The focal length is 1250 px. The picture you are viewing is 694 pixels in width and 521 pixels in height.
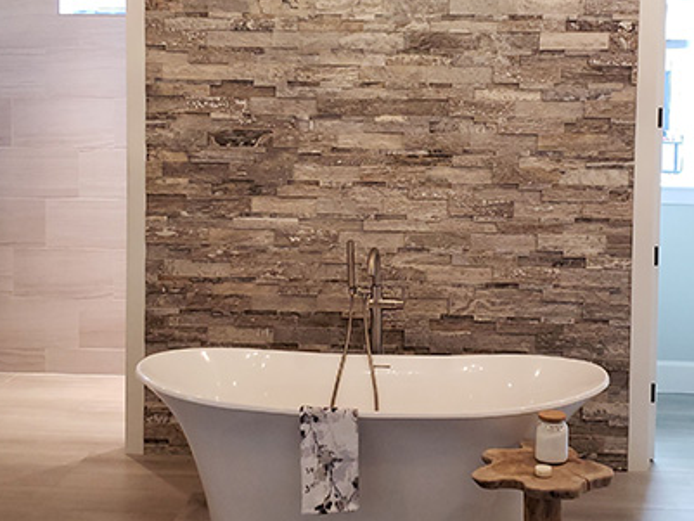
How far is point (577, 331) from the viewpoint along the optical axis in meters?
5.01

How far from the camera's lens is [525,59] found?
4908 mm

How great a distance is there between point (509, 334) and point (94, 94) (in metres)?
2.76

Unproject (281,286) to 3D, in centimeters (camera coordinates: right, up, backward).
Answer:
(-27, -11, -509)

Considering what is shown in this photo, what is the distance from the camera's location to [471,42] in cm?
491

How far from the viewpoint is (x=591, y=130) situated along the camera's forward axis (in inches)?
194

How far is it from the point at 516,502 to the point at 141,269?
191cm

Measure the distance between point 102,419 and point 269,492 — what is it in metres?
1.97

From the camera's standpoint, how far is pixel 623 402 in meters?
5.02

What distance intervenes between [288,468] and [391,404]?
780 mm

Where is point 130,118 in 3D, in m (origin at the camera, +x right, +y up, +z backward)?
(-0.87, 0.57, -5.06)

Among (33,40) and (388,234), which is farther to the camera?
(33,40)

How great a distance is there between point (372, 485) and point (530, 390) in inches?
34.3

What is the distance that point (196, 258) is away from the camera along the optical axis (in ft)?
16.8

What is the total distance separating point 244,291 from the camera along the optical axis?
511 centimetres

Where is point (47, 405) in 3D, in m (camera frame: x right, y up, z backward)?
(-1.43, -0.69, -6.00)

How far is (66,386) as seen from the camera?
21.1 ft

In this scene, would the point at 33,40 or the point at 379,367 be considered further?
the point at 33,40

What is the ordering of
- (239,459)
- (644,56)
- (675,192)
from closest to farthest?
1. (239,459)
2. (644,56)
3. (675,192)

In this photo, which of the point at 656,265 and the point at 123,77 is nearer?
the point at 656,265

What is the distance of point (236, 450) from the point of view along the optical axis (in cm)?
394

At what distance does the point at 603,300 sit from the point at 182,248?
170 centimetres

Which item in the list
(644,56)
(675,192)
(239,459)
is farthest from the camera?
(675,192)
